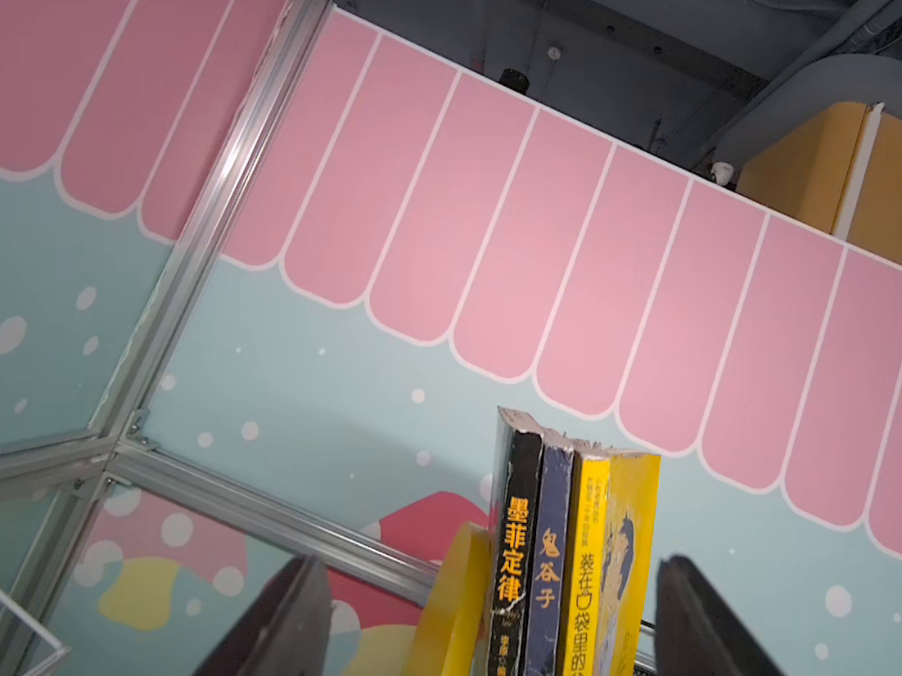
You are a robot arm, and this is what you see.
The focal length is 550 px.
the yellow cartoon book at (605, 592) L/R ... right
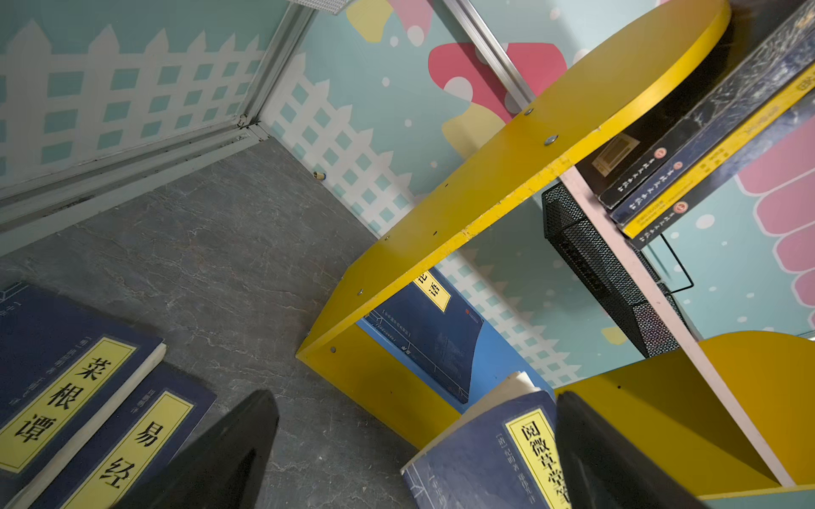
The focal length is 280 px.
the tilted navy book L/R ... right
